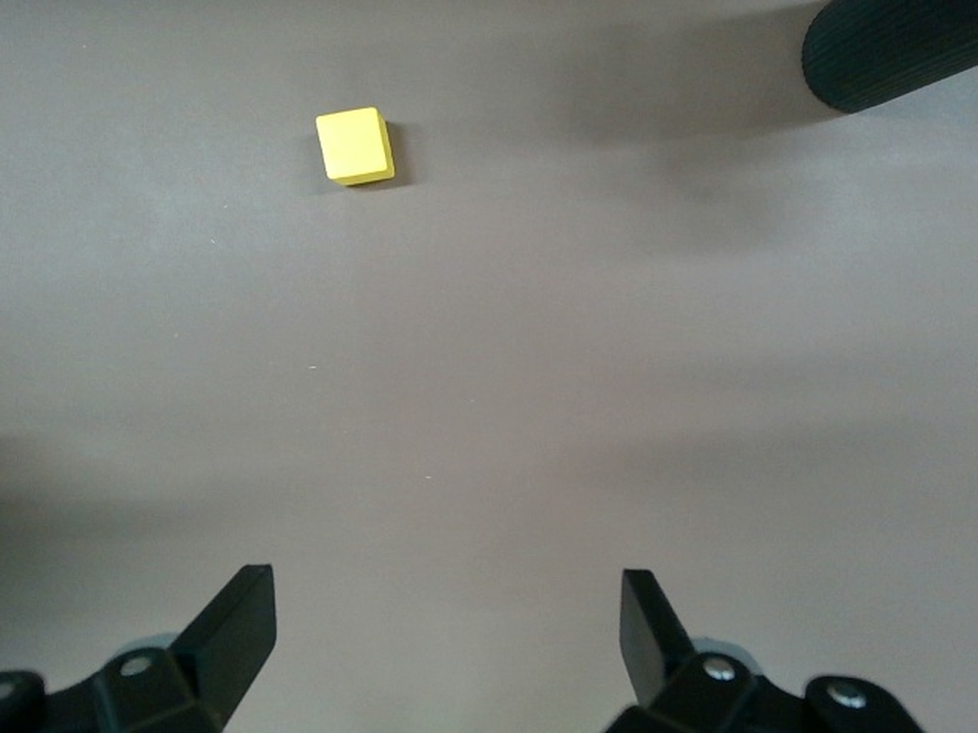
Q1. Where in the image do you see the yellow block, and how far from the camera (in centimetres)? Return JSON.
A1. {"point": [352, 147], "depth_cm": 47.1}

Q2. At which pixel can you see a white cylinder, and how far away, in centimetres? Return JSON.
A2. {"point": null, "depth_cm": null}

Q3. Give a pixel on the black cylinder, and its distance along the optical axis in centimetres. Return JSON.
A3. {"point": [896, 54], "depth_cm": 39.6}

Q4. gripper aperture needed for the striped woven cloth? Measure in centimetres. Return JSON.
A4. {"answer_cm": null}

